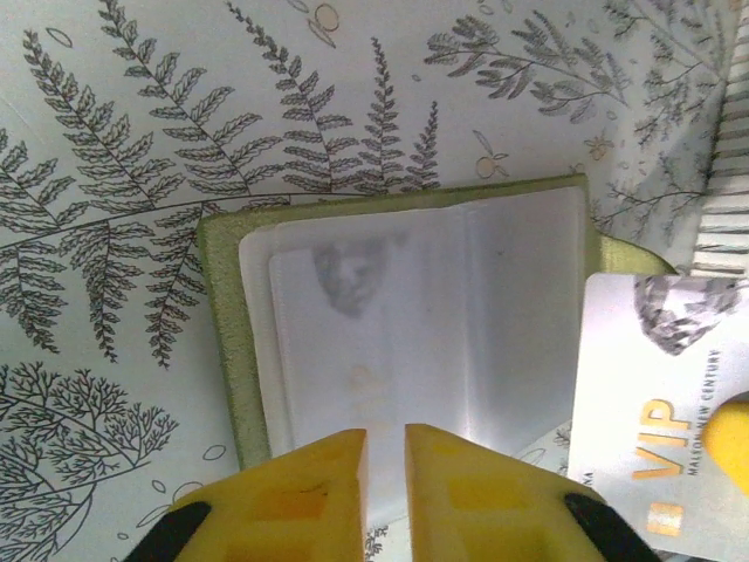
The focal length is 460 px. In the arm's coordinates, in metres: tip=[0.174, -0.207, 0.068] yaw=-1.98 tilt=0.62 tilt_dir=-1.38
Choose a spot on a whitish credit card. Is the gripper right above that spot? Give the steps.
Whitish credit card: at (650, 399)
Going straight down, the gripper lands at: (303, 383)
Error right in the image ≈ 0.076 m
Error up in the image ≈ -0.003 m
Image right, in the arm's axes = (cos(yaw), sin(yaw)) = (cos(-1.98), sin(-1.98)) = (-0.398, -0.917)
Image up, in the arm's axes = (-sin(yaw), cos(yaw)) = (0.917, -0.398)
Move = error right * image right + error up * image up = 0.076 * (-0.398, -0.917) + (-0.003) * (0.917, -0.398) = (-0.033, -0.068) m
Target = tip + move = (0.174, -0.207) + (-0.033, -0.068) = (0.141, -0.275) m
Distance to move = sqrt((-0.033)^2 + (-0.068)^2) = 0.076 m
Lined up (within 0.02 m)? 0.076 >= 0.02, so no
